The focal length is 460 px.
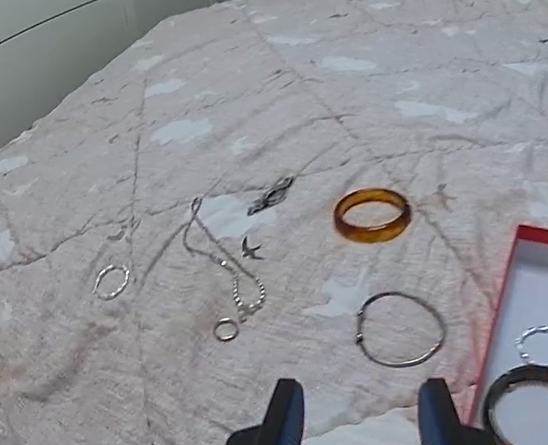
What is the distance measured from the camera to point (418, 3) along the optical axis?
3.790 feet

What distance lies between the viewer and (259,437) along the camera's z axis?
3.58 inches

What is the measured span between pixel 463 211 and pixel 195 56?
81.7 centimetres

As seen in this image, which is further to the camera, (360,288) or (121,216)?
(121,216)

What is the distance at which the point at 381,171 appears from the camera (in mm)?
504

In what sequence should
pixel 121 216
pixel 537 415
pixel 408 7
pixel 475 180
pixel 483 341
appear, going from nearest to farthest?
pixel 537 415
pixel 483 341
pixel 475 180
pixel 121 216
pixel 408 7

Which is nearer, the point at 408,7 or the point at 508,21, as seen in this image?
the point at 508,21

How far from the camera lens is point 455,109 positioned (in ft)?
2.05

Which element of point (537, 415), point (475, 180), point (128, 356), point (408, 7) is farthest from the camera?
point (408, 7)

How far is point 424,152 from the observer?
1.737 ft

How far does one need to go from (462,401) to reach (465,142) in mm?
367

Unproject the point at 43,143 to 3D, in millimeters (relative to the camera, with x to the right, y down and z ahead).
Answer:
(-453, -160, 806)

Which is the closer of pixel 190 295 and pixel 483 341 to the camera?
pixel 483 341

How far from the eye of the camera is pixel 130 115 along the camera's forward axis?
0.82 metres

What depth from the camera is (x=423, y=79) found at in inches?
29.05

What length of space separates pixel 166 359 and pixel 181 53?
0.91 metres

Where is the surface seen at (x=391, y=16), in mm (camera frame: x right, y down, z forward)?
(286, -550, 1102)

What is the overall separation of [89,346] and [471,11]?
1178 mm

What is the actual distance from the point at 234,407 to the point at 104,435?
109 millimetres

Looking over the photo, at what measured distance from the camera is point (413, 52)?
2.851 feet

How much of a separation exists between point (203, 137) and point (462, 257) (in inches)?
16.44

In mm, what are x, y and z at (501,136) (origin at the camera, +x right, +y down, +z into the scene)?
(293, -120, 545)

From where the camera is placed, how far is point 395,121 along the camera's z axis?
1.988 ft
